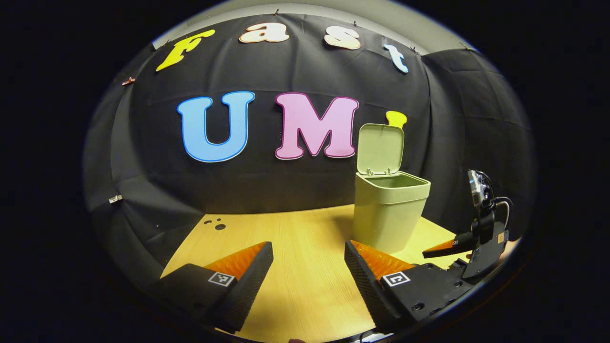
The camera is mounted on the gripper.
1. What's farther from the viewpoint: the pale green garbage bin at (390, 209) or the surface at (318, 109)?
surface at (318, 109)
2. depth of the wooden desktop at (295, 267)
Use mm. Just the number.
388
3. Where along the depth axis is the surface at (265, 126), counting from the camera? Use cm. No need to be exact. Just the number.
53
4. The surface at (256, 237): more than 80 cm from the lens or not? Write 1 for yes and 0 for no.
0
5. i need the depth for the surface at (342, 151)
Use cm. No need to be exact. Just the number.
64
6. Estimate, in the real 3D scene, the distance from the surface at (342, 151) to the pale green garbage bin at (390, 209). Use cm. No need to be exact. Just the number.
37
